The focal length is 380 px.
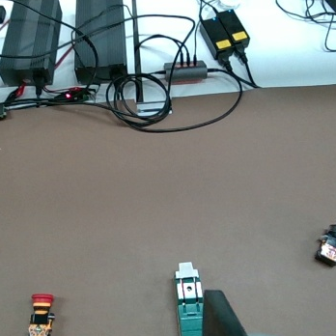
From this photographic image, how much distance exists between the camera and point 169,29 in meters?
0.971

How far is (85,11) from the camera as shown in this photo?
917mm

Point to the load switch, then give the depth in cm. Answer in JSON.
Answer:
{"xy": [191, 317], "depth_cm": 61.5}

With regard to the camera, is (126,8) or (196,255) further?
(126,8)

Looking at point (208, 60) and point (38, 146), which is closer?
point (38, 146)

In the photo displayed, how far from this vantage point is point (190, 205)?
0.743 m

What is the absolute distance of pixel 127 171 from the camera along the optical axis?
0.773m

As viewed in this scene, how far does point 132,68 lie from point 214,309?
2.705 ft

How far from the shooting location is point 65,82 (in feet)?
2.883

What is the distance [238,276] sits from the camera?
0.681 meters

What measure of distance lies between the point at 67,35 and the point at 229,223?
0.607 metres

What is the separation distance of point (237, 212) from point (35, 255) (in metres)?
0.394

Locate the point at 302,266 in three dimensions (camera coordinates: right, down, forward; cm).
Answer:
(23.8, 17.5, 69.4)

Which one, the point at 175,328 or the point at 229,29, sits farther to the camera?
the point at 229,29

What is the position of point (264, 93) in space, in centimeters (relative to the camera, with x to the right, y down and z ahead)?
(21.5, -16.8, 87.3)

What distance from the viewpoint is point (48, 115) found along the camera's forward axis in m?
0.833

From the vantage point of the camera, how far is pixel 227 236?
71.6cm

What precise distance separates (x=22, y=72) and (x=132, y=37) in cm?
29.4
